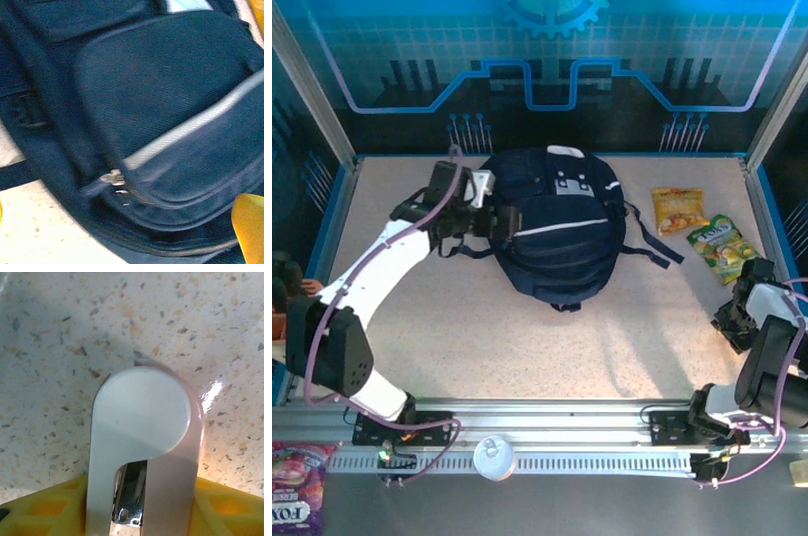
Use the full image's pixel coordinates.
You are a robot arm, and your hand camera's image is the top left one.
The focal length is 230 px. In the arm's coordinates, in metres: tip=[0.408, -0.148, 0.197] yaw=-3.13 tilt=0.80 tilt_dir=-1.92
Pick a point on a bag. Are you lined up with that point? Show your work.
Bag: at (178, 96)
Going straight down, the gripper lands at: (73, 194)
Gap right in the image ~ 0.084 m
Gap up in the image ~ 0.084 m
Image right, in the arm's axes = (cos(yaw), sin(yaw)) = (cos(-3.13), sin(-3.13)) = (-1.000, -0.012)
Image up, in the arm's axes = (-sin(yaw), cos(yaw)) = (0.012, -1.000)
Move = gap right * image right + gap up * image up = 0.084 * (-1.000, -0.012) + 0.084 * (0.012, -1.000) = (-0.083, -0.085) m
Goal = tip + move = (0.408, -0.148) + (-0.083, -0.085) = (0.325, -0.233) m
Length of the move = sqrt((-0.083)**2 + (-0.085)**2) = 0.119 m
Lined up (within 0.02 m)? 0.119 >= 0.02, so no
